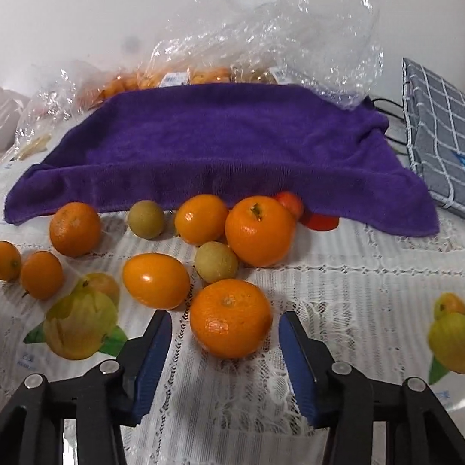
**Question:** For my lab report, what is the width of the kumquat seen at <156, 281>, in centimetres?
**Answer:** 4.0 centimetres, roughly.

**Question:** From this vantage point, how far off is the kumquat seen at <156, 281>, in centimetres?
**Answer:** Around 13.4 centimetres.

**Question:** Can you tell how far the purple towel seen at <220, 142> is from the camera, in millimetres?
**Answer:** Roughly 255 millimetres from the viewpoint.

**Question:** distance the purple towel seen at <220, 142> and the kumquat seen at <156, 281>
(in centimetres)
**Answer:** roughly 17.6 centimetres

